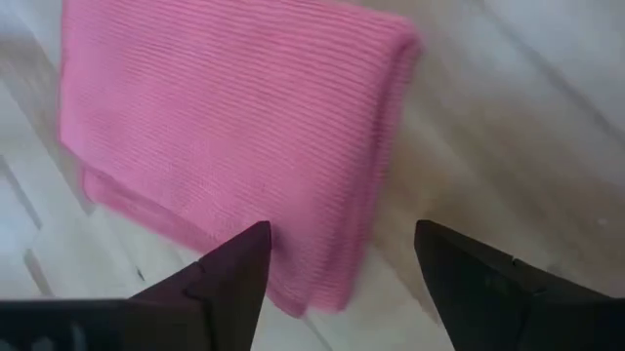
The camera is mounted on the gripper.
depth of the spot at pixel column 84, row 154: 153 millimeters
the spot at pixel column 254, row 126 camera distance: 114 millimeters
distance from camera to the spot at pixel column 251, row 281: 84 millimeters
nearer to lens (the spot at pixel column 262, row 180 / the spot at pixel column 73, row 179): the spot at pixel column 262, row 180
